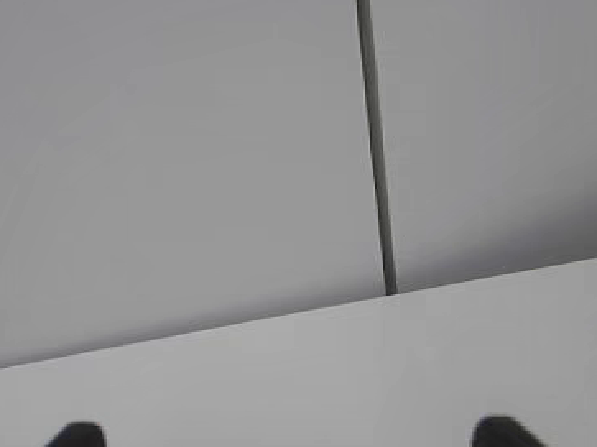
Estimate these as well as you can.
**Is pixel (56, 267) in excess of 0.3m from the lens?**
Yes

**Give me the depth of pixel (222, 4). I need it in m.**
Approx. 0.449m

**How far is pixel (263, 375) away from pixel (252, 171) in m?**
Approx. 0.128m

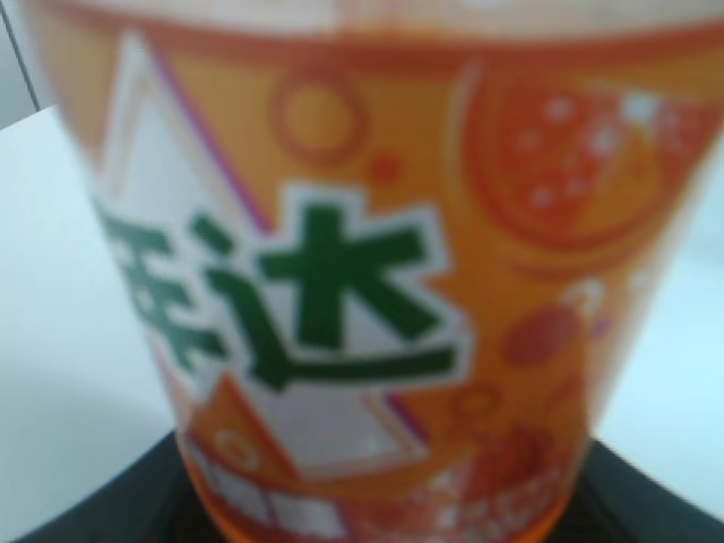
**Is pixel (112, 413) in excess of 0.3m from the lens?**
No

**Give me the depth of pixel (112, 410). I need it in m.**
Approx. 0.191m

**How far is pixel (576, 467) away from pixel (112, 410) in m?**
Approx. 0.161m

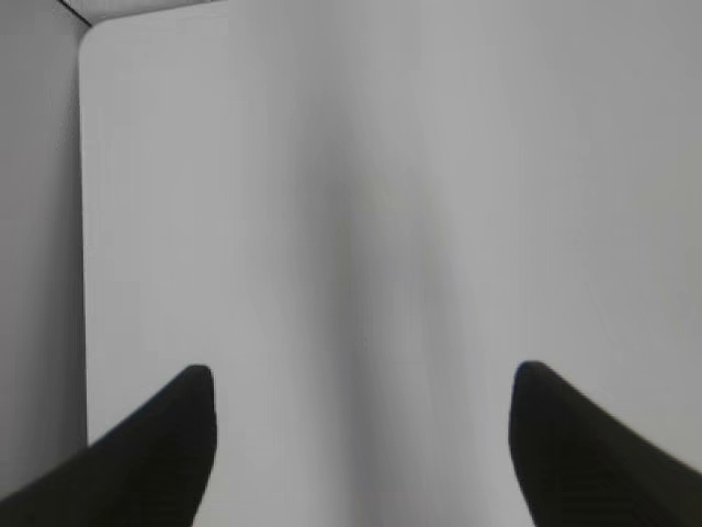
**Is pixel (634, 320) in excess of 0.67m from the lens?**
No

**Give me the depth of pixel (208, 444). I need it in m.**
Approx. 0.114m

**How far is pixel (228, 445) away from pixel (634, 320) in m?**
Approx. 0.305m

